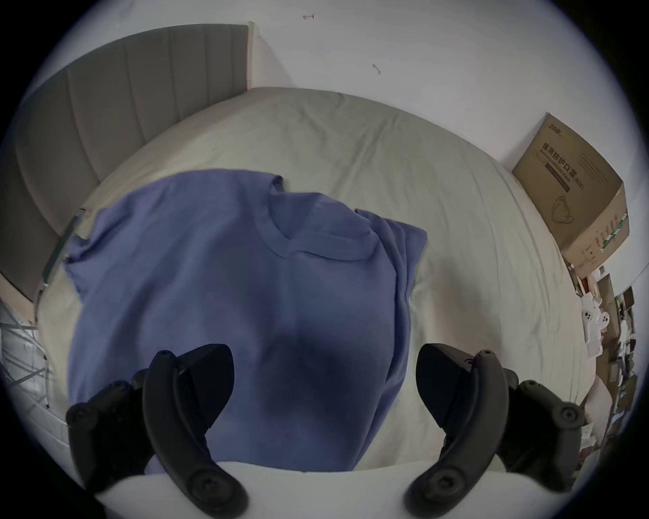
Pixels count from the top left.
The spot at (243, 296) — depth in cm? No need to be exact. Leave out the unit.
14
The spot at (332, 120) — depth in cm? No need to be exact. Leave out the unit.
38
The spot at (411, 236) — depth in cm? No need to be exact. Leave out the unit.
19
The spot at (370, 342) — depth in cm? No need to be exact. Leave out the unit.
13
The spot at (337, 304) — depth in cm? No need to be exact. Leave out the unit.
15
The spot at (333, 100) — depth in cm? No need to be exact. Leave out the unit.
53
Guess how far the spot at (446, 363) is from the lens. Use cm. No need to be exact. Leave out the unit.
6
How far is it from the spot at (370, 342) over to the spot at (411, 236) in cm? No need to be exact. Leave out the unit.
12
